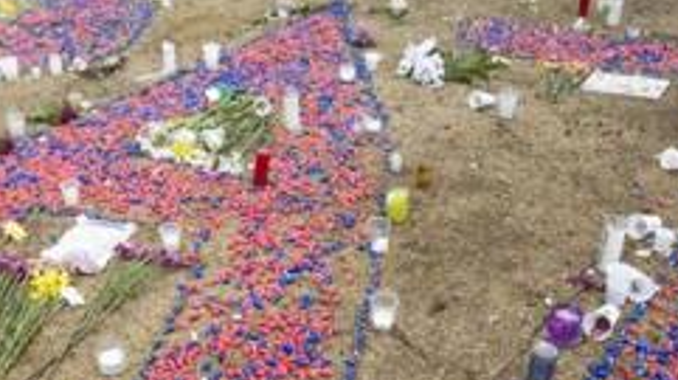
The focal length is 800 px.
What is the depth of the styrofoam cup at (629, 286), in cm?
386.3
